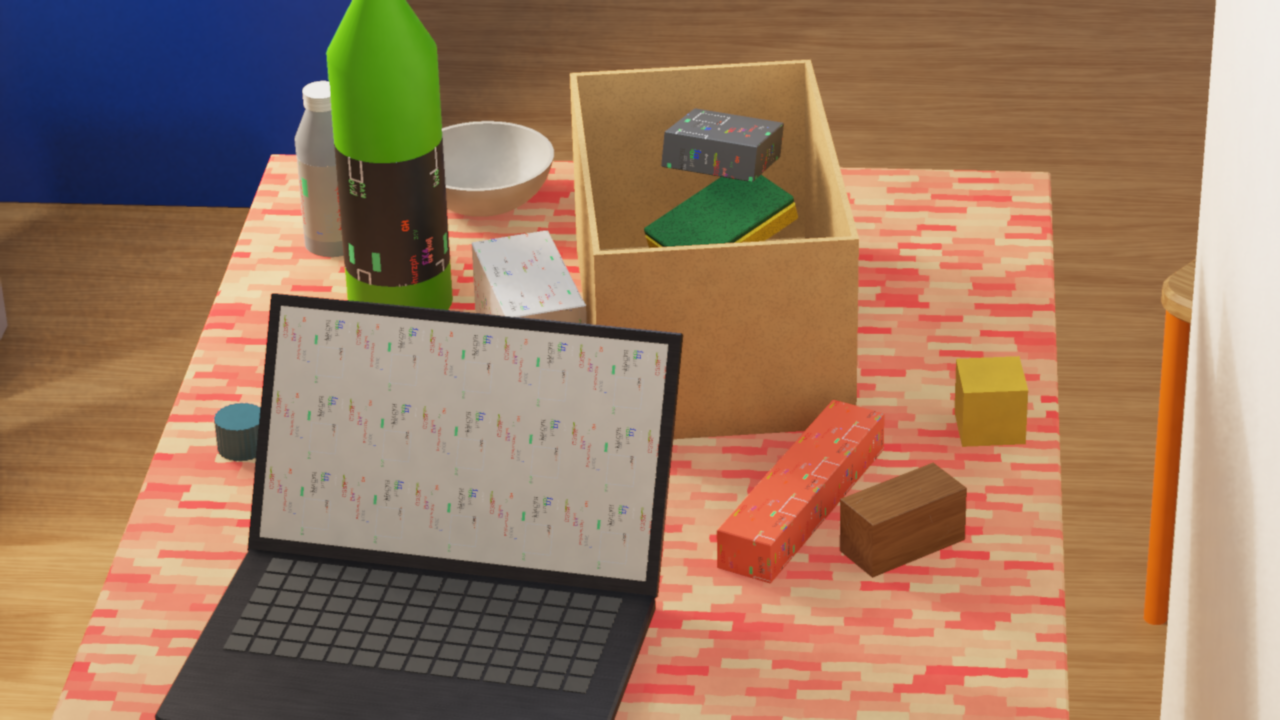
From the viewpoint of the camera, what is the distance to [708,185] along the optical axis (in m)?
2.613

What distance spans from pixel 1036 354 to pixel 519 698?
60.4 centimetres

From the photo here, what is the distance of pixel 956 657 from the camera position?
2265 millimetres

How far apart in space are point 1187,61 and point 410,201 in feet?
8.974

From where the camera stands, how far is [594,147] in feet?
8.863

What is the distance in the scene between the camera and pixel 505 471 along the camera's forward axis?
2.336 meters

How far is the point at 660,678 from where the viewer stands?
2.252m

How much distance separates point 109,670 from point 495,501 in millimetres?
300

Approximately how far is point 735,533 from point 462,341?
0.242m

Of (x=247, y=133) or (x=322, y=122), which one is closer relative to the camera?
(x=322, y=122)

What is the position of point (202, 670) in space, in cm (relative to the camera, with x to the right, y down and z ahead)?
(-30.6, 21.7, 225.3)

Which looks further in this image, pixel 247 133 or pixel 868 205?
pixel 247 133

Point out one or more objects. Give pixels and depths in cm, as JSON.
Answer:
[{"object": "bowl", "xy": [493, 166], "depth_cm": 286.6}, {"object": "sponge", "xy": [725, 215], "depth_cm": 258.2}]

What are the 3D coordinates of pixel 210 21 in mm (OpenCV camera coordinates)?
(-614, -484, 4608)

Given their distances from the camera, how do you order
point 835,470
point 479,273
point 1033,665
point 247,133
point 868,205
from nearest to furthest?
point 1033,665 < point 835,470 < point 479,273 < point 868,205 < point 247,133

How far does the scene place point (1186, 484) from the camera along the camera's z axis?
2944mm

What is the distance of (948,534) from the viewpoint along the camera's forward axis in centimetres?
237.1

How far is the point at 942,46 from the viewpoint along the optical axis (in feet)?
16.950
